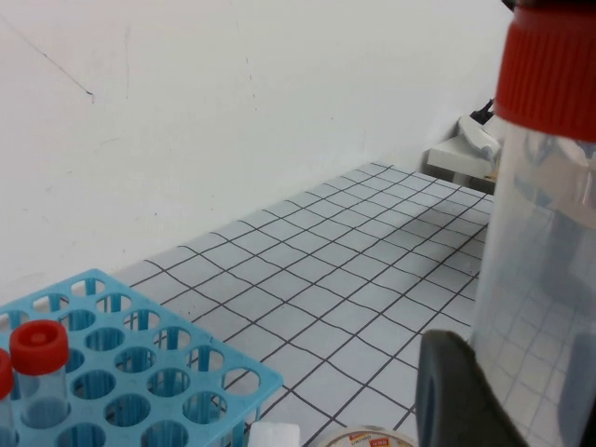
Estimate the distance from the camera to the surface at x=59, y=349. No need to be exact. 295 millimetres
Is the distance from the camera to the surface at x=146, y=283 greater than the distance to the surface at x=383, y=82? no
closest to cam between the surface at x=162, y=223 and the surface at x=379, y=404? the surface at x=379, y=404
